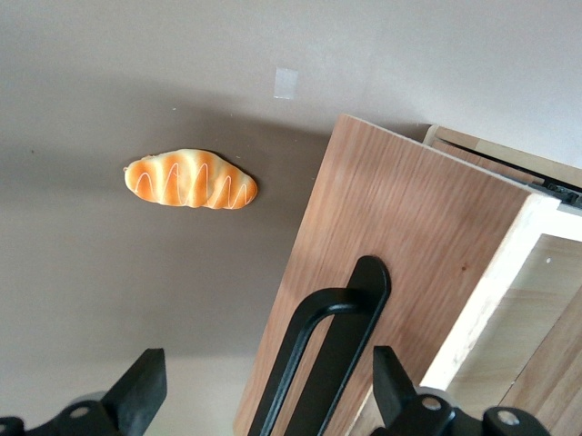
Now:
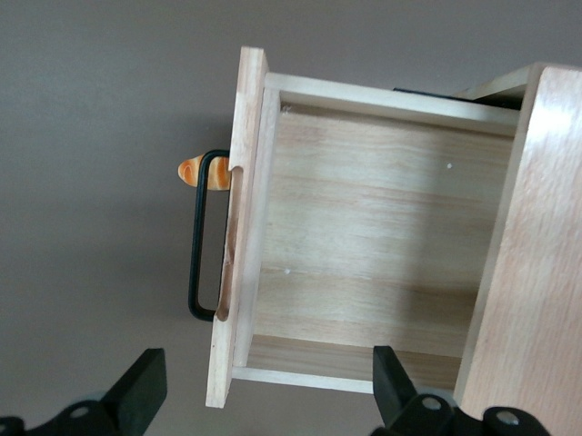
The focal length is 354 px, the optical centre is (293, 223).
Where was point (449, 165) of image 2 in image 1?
[548, 260]
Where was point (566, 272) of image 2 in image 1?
out of view
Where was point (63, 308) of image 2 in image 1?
out of view
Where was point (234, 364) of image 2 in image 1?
out of view
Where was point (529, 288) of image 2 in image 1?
out of view
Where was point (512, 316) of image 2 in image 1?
out of view
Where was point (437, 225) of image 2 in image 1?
[510, 319]
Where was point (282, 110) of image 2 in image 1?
hidden
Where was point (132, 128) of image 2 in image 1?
[30, 92]
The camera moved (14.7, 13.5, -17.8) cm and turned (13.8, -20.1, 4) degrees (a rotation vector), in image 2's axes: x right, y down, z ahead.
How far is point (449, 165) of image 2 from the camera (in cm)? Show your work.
Match in image 1: (548, 260)
Lens distortion: small
With the camera's turn undone = (548, 260) rotated by (-13.8, 20.1, -4) degrees = (855, 357)
Disparity in x = 855 - 449 = 406 px
Pixels from centre = 855 - 293 = 562 px
Depth = (focal length × move right - pixels from centre × move ahead) / disparity = (354 × 14.7 - 562 × (-17.8)) / 406 = (5203.8 - (-10003.6)) / 406 = 15207.4 / 406 = 37.5 cm
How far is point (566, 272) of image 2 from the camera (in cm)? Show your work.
Match in image 1: out of view, so can't triangulate
Estimated depth ≈ 27.6 cm
